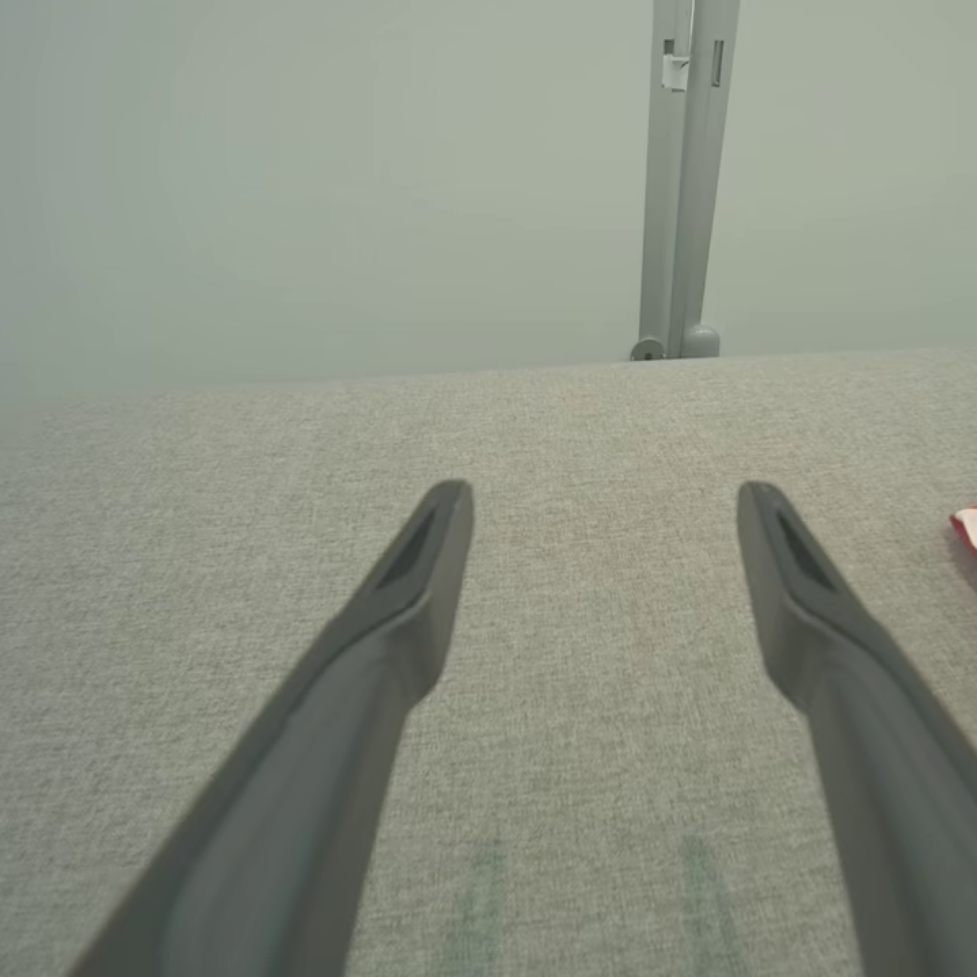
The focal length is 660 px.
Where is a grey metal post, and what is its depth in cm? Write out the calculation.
Pixel: (679, 177)
Edge pixels: (645, 178), (719, 182)
Size in the image = √((719 - 645)² + (182 - 178)²) = 74 px
Actual size ≈ 7.1 cm
Depth = focal length · actual size / size in the image = 660 · 7.1 / 74 = 63.3 cm
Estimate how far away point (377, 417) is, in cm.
32.1
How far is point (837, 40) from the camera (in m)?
0.556
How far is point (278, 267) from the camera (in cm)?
59.4
